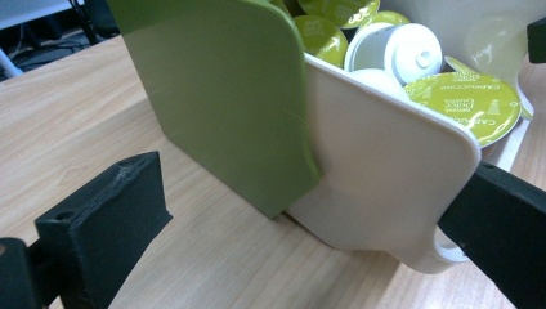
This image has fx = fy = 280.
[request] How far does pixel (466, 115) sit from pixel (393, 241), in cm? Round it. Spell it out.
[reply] seven centimetres
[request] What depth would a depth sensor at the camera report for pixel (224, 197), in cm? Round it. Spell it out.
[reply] nineteen centimetres
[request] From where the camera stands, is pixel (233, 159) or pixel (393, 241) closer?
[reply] pixel (393, 241)
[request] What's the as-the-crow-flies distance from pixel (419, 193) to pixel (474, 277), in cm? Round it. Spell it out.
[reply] eleven centimetres
